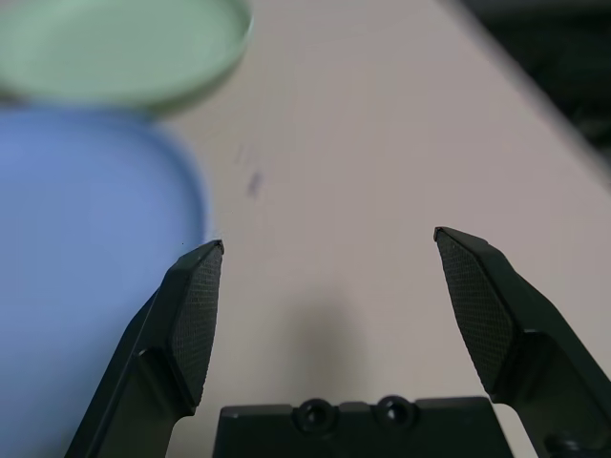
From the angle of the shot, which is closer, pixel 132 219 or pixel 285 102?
pixel 132 219

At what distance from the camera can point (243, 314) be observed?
181 millimetres

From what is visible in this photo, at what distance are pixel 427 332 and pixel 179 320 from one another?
0.13m

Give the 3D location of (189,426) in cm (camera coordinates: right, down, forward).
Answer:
(-4.6, 8.1, 15.2)

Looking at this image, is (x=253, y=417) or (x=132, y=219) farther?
(x=132, y=219)

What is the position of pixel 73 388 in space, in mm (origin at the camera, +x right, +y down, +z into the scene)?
(-97, 68, 157)

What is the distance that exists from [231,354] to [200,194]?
88 mm

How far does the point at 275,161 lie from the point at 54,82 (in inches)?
6.72

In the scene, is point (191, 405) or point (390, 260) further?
point (390, 260)

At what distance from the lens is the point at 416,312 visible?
18.7cm

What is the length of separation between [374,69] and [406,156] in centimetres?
10.0

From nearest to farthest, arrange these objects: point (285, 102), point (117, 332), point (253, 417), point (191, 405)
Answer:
point (253, 417)
point (191, 405)
point (117, 332)
point (285, 102)

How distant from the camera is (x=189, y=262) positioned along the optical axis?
0.352ft

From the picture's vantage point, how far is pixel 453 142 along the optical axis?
0.858 ft

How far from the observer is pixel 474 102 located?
0.29m

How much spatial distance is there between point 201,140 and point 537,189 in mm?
221

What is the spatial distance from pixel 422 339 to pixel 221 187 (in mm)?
140

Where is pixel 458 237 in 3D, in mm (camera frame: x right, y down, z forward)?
(47, 2, 112)

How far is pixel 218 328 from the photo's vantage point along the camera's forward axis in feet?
0.58

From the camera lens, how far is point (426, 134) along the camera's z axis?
0.27m

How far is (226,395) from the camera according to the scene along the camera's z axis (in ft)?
0.53

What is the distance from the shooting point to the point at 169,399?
0.286 feet

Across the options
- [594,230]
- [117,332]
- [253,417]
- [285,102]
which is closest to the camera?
[253,417]
